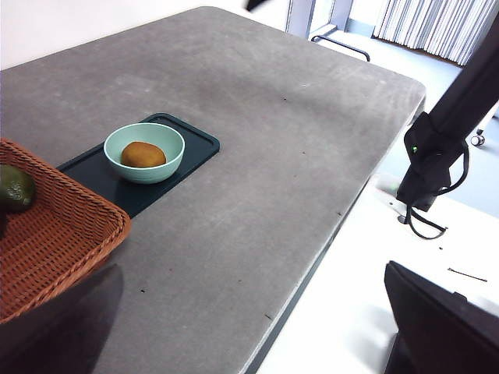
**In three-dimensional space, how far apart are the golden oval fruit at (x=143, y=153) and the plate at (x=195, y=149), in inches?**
Roughly 4.6 inches.

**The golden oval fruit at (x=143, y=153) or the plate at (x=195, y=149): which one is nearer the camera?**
The golden oval fruit is closer to the camera.

